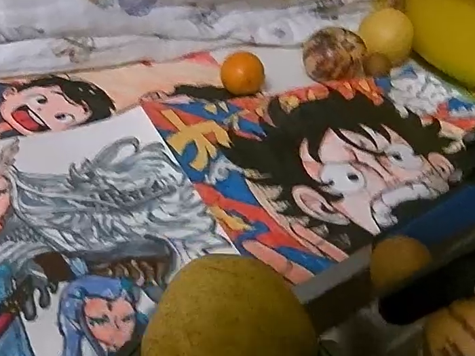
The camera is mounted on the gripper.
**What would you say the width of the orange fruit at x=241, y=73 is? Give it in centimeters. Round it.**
Around 3 cm

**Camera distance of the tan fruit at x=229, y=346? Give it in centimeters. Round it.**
Around 13 cm

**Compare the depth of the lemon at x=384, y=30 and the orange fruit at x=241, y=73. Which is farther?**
The lemon

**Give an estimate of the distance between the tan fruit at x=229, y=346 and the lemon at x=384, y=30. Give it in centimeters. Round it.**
Around 40 cm

